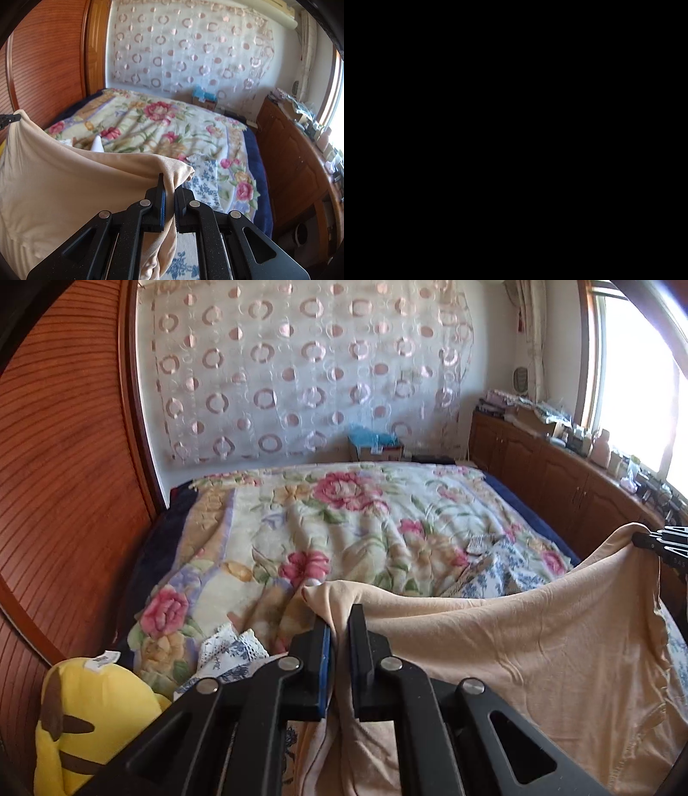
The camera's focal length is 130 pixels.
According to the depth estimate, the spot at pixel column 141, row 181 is 0.13 m from the camera.
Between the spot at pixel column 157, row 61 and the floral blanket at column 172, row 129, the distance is 1.24 m.
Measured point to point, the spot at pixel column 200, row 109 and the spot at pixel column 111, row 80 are 1.62 m apart.
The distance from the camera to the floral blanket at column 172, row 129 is 0.84 m.
